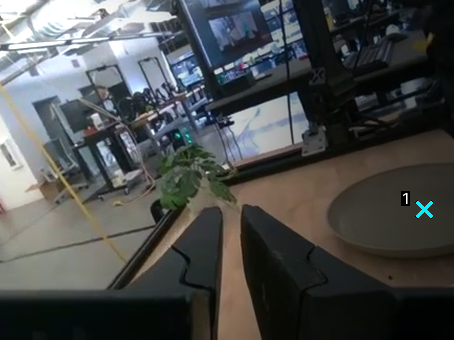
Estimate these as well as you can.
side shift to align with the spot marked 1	right: 0.264 m
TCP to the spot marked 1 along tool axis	0.263 m
